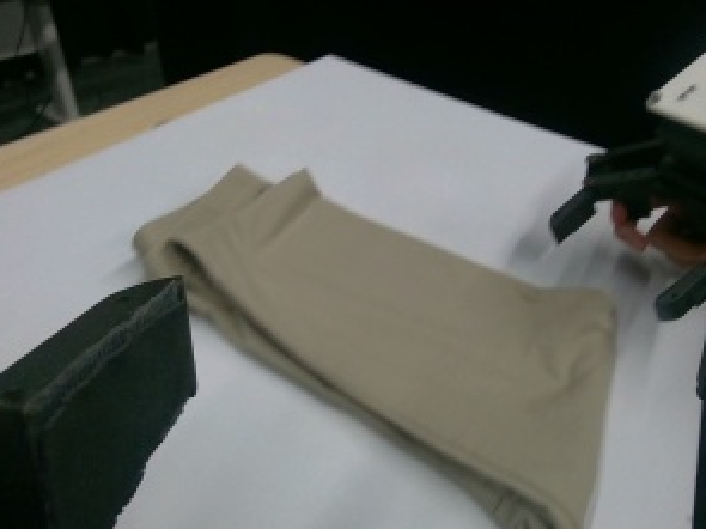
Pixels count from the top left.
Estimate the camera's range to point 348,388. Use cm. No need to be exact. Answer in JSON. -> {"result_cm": 29}
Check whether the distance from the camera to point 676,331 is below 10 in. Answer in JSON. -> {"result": false}
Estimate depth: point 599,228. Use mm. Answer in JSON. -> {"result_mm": 445}
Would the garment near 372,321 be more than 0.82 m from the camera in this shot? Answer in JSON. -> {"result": false}
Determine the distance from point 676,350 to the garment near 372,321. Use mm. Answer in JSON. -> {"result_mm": 214}
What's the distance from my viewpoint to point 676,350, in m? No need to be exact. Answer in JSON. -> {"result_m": 0.34}
